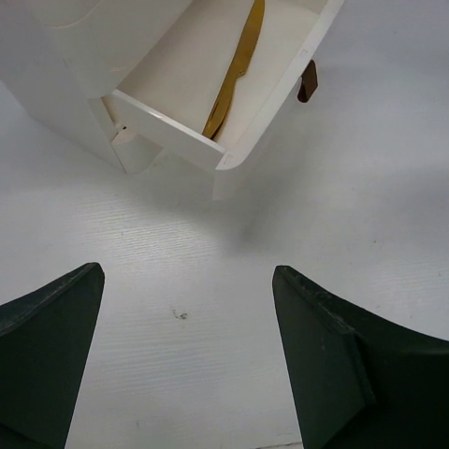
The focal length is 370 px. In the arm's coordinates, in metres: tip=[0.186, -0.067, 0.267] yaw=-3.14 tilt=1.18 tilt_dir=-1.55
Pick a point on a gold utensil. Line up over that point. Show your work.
Gold utensil: at (252, 32)
Where the gripper would land: (204, 316)
Offset right in the image ~ 0.052 m
Offset up in the image ~ 0.290 m
Image right, in the arm's axes = (cos(yaw), sin(yaw)) = (cos(-3.14), sin(-3.14)) = (-1.000, -0.002)
Image up, in the arm's axes = (-sin(yaw), cos(yaw)) = (0.002, -1.000)
Move = offset right * image right + offset up * image up = 0.052 * (-1.000, -0.002) + 0.290 * (0.002, -1.000) = (-0.051, -0.290) m
Target = tip + move = (0.186, -0.067) + (-0.051, -0.290) = (0.135, -0.357) m
Length of the move = sqrt((-0.051)**2 + (-0.290)**2) = 0.294 m
Already lined up (within 0.02 m)? 0.294 >= 0.02, so no
